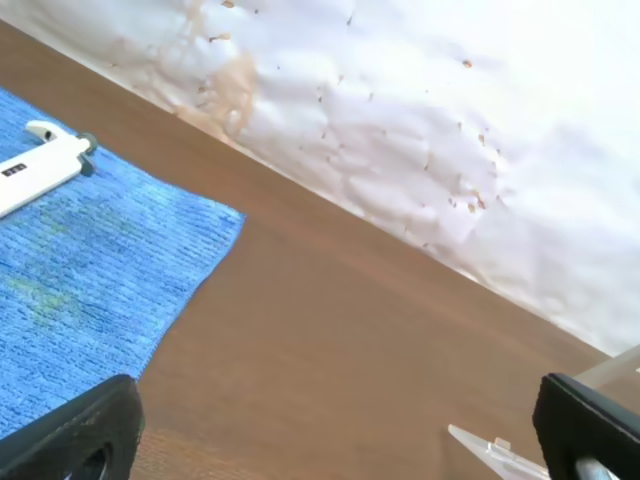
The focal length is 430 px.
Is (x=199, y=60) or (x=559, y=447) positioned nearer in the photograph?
(x=559, y=447)

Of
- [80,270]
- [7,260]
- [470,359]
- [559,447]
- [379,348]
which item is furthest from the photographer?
[470,359]

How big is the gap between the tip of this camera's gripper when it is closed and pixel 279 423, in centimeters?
21.5

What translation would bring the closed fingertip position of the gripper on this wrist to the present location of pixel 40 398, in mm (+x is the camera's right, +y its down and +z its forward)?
(-148, 46, 130)

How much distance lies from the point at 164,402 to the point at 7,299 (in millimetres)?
111

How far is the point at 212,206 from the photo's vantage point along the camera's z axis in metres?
0.43

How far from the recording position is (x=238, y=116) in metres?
0.58

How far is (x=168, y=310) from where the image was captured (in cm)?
31.6

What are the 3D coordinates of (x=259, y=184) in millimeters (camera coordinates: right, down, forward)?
(-77, -70, 552)

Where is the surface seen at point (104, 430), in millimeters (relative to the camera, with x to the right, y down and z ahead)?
(-43, 38, 87)

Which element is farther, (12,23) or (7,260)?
(12,23)

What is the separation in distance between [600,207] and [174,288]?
587 mm

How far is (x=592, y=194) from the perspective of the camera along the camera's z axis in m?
0.60

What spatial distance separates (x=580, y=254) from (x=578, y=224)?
0.05 metres

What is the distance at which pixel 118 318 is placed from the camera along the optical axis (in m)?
0.29

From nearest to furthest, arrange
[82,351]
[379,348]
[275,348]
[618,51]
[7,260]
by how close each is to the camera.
[82,351], [7,260], [275,348], [379,348], [618,51]

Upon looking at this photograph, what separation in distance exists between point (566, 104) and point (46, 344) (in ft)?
2.00

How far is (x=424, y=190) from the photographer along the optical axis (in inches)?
24.01

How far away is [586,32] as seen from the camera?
51.2 cm

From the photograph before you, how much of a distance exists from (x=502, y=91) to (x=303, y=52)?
0.844ft

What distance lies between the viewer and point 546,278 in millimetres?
664

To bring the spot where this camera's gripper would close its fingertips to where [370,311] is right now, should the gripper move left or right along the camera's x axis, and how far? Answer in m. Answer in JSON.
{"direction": "right", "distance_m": 0.050}

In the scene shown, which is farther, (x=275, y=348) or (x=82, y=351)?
(x=275, y=348)

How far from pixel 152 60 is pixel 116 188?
0.806 ft

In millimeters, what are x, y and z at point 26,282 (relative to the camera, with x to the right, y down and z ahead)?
(-185, 26, 274)

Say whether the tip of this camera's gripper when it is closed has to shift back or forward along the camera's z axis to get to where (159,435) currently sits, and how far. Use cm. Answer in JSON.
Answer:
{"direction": "forward", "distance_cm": 14.8}

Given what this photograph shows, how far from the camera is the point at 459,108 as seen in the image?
22.00 inches
